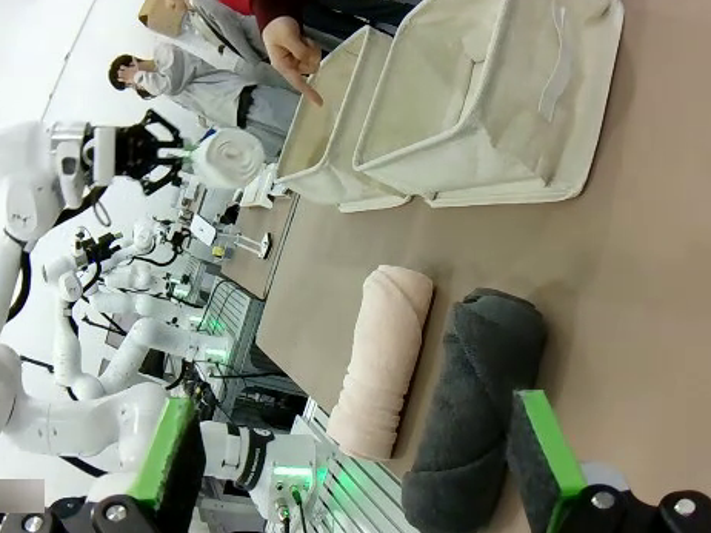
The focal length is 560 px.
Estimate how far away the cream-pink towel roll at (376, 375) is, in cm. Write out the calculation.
Physical span ~ 21.0 cm
Edge pixels: (357, 454), (403, 269)
Span in pixels = sqrt((403 - 357)**2 + (454 - 269)**2) = 191 px
Distance from the camera = focal length * physical span / span in pixels = 560 * 21.0 / 191 = 61.6 cm
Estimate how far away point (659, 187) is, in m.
0.386
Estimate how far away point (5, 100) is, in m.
3.841
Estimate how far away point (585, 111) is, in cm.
46.1
